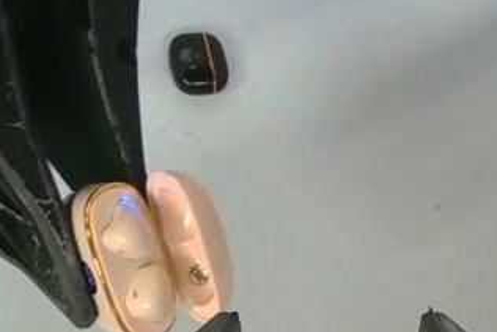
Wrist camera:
### the off-white charging case broader than 0.7 inches
Return a boolean.
true

### How far is the off-white charging case from where the picture was taken (inches)?
Seen from the camera, the off-white charging case lies at a depth of 8.3 inches.

